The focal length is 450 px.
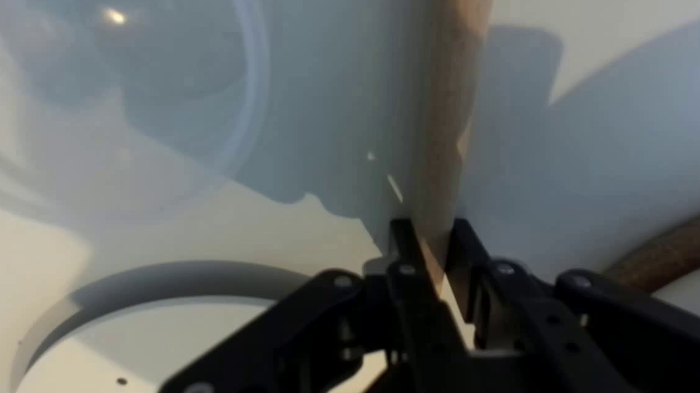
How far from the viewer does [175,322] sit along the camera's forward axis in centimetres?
17.8

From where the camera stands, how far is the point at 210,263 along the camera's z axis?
7.05 inches

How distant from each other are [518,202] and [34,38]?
16.9 cm

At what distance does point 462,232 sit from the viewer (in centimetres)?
15.4

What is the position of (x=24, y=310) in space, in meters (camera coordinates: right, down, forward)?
(-0.135, 0.048, 0.187)

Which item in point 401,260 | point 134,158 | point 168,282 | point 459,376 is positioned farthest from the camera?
point 168,282

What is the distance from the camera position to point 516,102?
151 millimetres

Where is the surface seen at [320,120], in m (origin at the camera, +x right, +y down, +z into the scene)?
(-0.010, -0.026, 0.152)

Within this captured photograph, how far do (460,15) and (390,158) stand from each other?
52 mm

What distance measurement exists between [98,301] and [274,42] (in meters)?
0.130

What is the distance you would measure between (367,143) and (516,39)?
5.7cm

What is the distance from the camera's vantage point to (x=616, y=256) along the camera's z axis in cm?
18.4

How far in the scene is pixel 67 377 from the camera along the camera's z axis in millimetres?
188

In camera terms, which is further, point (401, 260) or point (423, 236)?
point (423, 236)

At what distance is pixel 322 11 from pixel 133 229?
10.6cm

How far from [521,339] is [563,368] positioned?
0.051 ft

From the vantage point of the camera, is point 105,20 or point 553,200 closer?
point 105,20

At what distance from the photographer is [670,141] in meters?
0.159

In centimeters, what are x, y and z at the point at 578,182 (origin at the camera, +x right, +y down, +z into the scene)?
(8.3, -0.5, 16.6)

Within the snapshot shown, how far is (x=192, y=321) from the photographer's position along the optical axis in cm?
17.8

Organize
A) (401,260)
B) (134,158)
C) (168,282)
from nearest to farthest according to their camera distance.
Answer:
(401,260)
(134,158)
(168,282)

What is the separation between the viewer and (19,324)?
0.191 metres

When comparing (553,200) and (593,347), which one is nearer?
(593,347)
